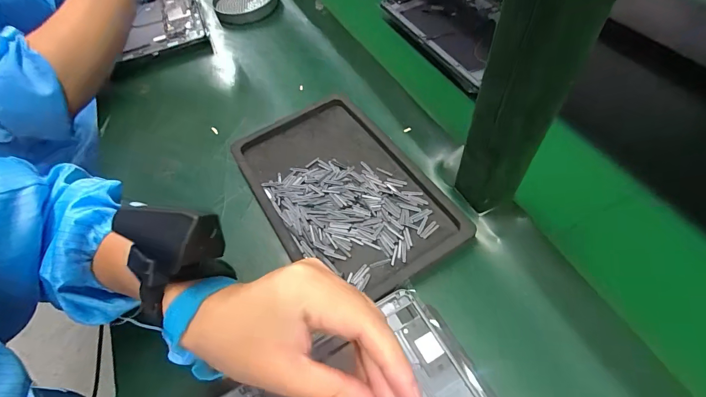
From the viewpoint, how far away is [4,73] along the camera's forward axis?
40.9 centimetres

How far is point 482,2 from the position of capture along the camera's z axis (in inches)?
21.38

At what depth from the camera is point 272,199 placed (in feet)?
1.20

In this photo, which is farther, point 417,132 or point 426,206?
point 417,132

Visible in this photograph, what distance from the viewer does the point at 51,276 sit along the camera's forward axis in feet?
0.79

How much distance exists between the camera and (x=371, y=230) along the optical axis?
1.085 ft

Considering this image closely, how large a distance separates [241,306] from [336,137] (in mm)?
264

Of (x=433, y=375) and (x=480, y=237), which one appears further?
(x=480, y=237)

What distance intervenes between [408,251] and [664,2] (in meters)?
0.97

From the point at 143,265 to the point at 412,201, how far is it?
234 millimetres

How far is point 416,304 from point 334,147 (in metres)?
0.21

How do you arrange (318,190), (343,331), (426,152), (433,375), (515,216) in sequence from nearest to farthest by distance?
(343,331)
(433,375)
(515,216)
(318,190)
(426,152)

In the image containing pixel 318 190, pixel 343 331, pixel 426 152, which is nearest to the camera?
pixel 343 331

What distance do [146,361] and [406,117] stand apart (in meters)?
0.35

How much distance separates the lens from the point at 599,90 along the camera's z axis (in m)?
0.43

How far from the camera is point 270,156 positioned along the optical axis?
0.40 m

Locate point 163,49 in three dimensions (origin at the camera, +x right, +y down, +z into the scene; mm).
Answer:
(-299, -236, 554)

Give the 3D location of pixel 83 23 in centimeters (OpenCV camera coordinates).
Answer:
(-41.4, -26.8, 53.8)

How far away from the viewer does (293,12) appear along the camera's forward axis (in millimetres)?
603

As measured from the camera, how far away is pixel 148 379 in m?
0.28

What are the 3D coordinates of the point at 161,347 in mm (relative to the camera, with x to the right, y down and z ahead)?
(-161, 125, 294)

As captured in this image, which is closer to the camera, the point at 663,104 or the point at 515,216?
the point at 515,216

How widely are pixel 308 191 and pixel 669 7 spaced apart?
3.323 ft
